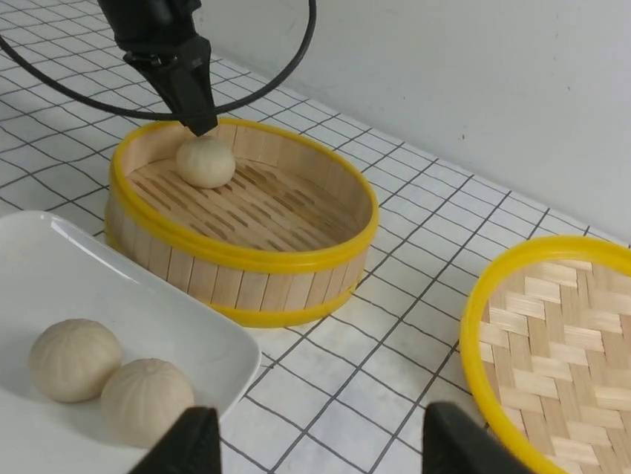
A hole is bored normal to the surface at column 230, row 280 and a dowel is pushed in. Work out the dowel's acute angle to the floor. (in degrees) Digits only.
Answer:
1
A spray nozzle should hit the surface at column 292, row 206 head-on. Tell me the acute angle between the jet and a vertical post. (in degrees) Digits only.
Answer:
1
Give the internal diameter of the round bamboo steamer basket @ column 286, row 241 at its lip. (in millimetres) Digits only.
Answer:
206
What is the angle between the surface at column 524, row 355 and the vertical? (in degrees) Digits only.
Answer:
65
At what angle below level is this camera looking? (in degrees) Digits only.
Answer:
31
